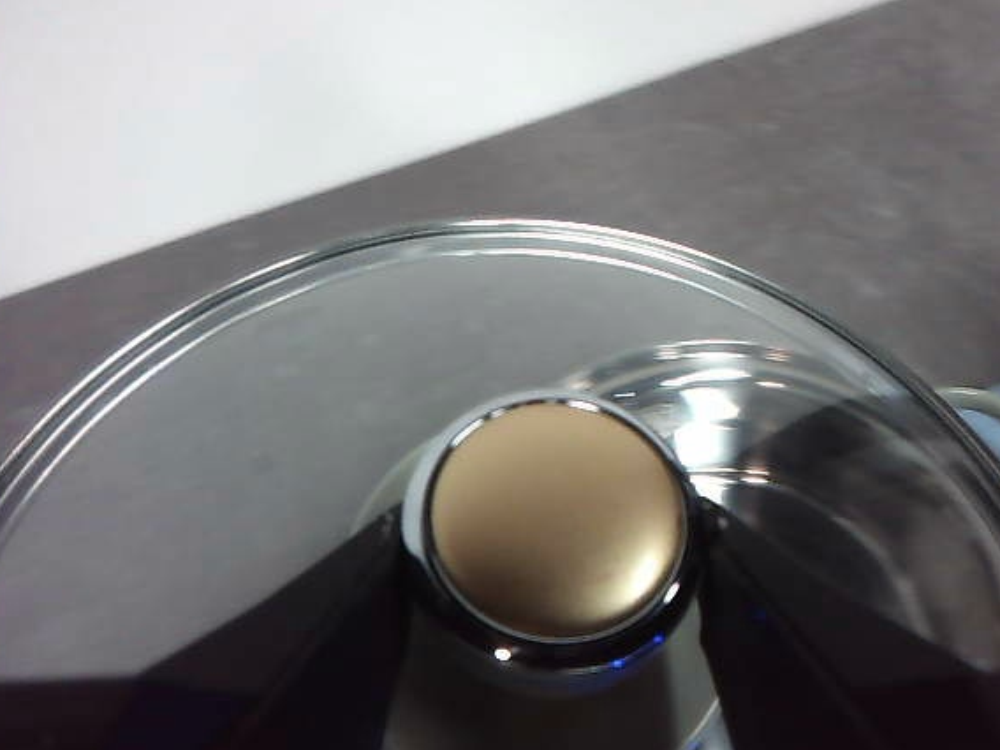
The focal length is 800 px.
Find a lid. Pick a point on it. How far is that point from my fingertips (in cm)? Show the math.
Where the fingertips would meet: pixel (553, 525), depth ≈ 13.3 cm
Lid: pixel (264, 419), depth ≈ 18.6 cm
Forward = object depth - fingertip depth = 18.6 - 13.3 = 5.3 cm
Right of the fingertips ≈ -6.7 cm
Down from the fingertips ≈ -1.4 cm
Total distance = √(forward² + right² + down²) = √(5.3² + (-6.7)² + (-1.4)²) = 8.7 cm
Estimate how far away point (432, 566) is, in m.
0.104
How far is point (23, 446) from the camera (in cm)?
16.9
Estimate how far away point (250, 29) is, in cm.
63.1
